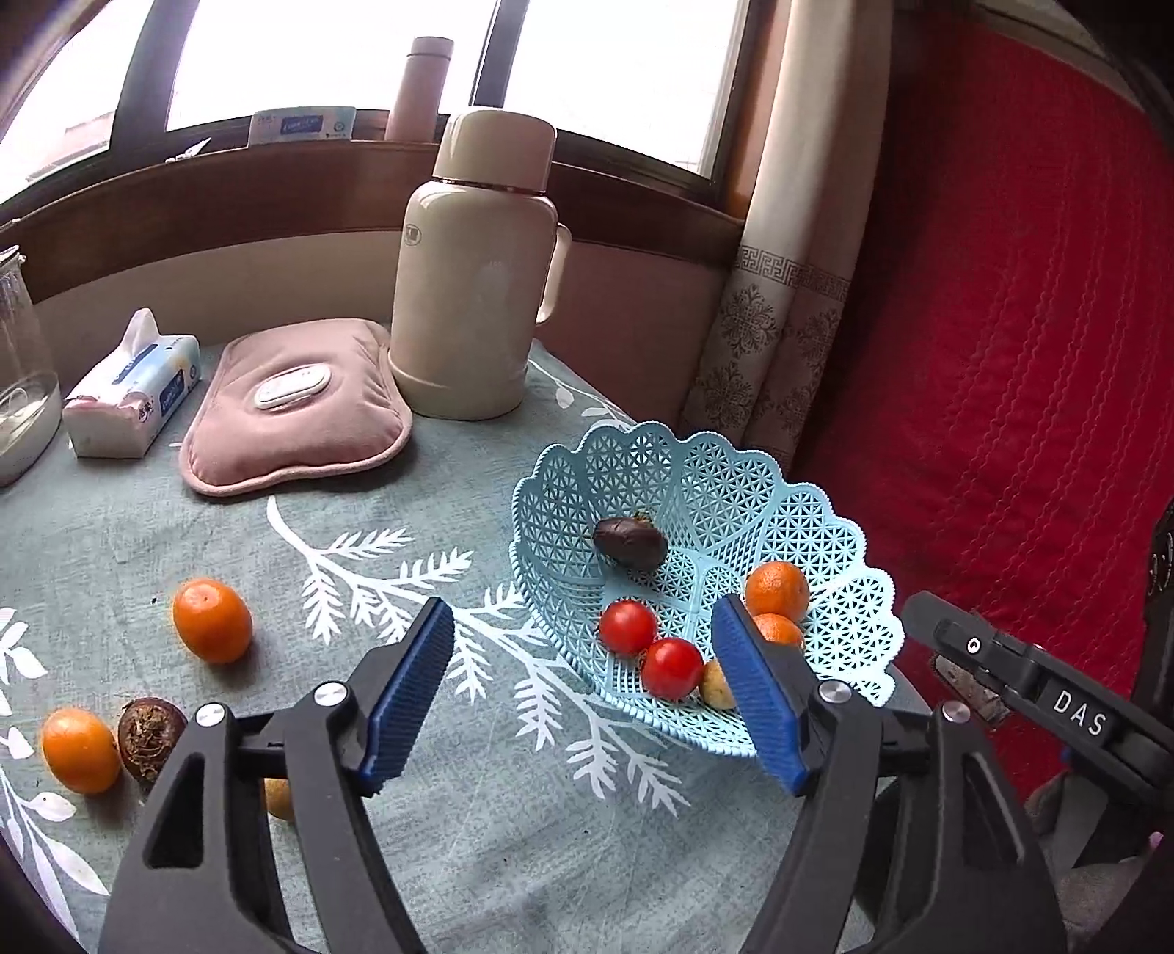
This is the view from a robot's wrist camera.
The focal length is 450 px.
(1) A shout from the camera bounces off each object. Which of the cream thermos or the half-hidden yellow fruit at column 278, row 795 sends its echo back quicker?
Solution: the half-hidden yellow fruit
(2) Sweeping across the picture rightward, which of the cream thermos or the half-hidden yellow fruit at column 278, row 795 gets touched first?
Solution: the half-hidden yellow fruit
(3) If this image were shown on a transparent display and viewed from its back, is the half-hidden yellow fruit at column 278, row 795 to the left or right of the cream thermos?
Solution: right
